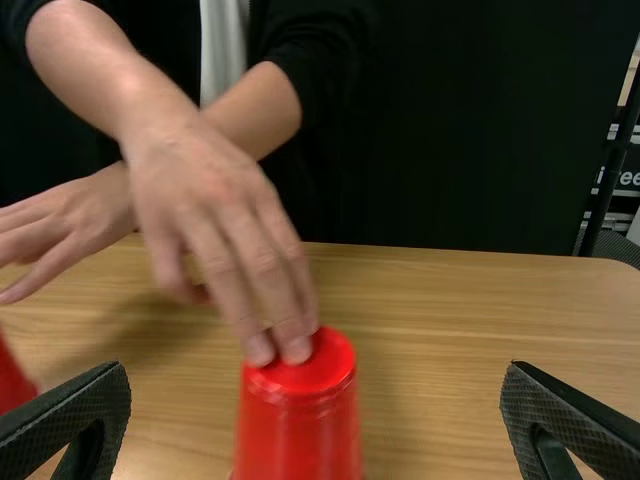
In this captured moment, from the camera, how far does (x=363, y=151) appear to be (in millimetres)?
728

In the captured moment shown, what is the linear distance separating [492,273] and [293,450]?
454 millimetres

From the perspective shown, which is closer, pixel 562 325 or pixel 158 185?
pixel 158 185

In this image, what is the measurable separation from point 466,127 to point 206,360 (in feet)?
2.096

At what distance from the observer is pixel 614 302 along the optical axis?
1.643ft

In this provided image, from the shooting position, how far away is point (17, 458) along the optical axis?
0.062 meters

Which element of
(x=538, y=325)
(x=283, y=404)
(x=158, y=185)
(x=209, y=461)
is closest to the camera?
(x=283, y=404)

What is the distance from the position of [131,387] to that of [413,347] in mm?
272

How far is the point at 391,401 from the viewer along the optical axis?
13.20 inches

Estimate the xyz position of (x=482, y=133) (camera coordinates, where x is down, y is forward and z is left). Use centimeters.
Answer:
(-21.1, 75.2, -32.9)

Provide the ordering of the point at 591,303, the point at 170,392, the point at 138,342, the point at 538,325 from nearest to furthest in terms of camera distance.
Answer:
the point at 170,392 < the point at 138,342 < the point at 538,325 < the point at 591,303

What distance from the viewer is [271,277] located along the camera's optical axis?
21.8 centimetres

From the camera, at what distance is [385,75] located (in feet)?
2.252

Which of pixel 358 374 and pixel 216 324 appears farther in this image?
pixel 216 324

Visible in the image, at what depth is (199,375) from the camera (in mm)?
356

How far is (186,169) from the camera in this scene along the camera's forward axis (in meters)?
0.243

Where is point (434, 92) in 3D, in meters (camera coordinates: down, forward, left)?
(-0.276, 0.712, -0.223)

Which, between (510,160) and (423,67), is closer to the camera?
(423,67)

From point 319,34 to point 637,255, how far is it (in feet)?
5.760

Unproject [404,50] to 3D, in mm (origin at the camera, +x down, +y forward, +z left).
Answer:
(-337, 678, -160)

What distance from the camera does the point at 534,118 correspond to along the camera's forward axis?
0.749 meters

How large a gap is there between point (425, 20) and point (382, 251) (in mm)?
410

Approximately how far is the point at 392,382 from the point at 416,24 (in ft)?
1.979
